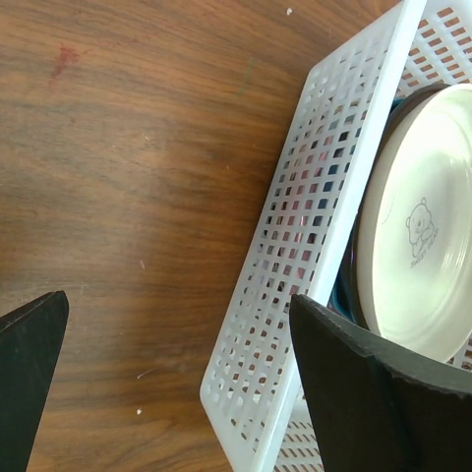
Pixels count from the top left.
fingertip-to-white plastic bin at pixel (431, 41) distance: 25.7 cm.
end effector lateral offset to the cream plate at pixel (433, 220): Right 18.8 cm.
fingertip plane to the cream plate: 12.2 cm.
